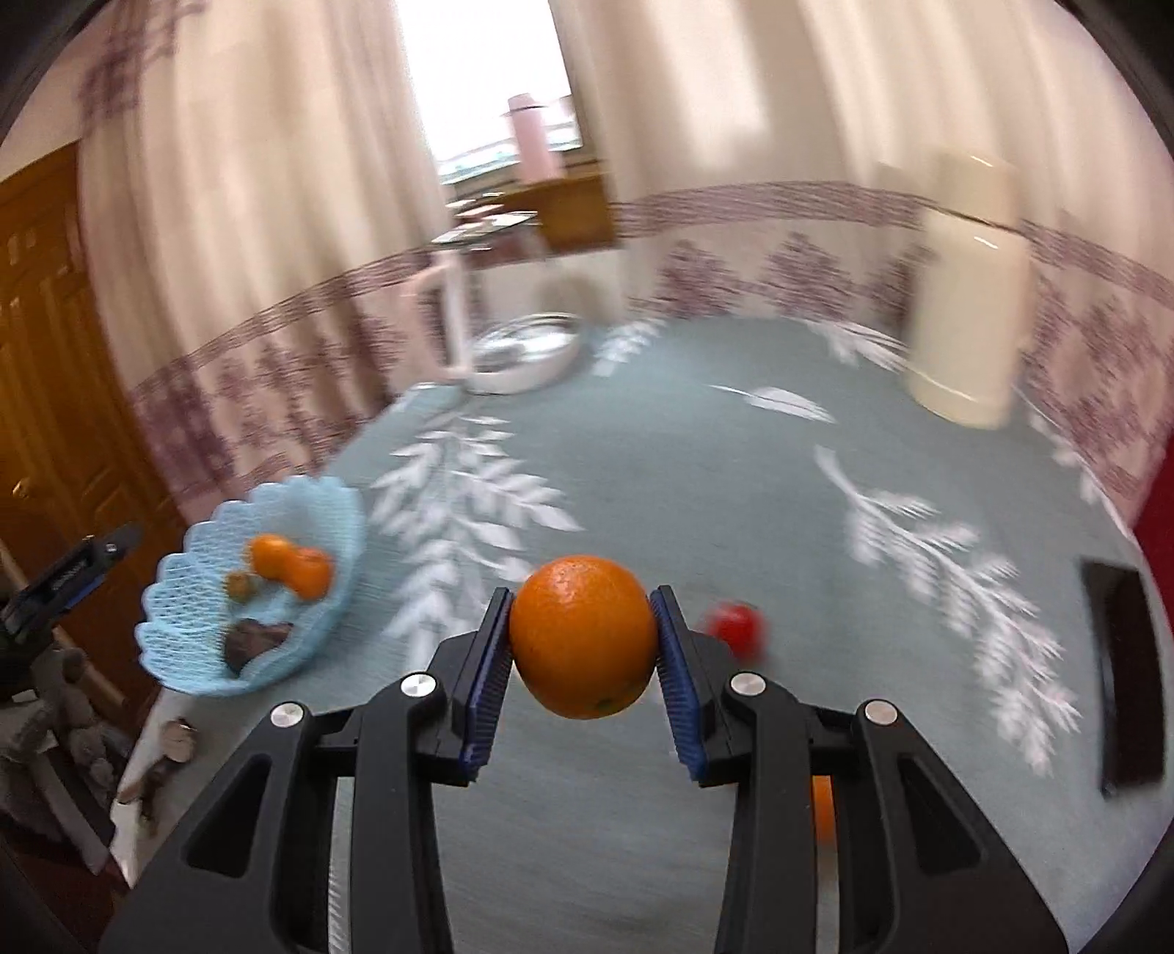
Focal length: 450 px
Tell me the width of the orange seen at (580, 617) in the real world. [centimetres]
3.3 centimetres
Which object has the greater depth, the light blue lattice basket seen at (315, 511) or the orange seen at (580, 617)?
The light blue lattice basket
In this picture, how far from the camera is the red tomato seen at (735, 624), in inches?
7.8 inches
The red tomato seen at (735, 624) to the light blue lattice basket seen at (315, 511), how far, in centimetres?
32.6 centimetres
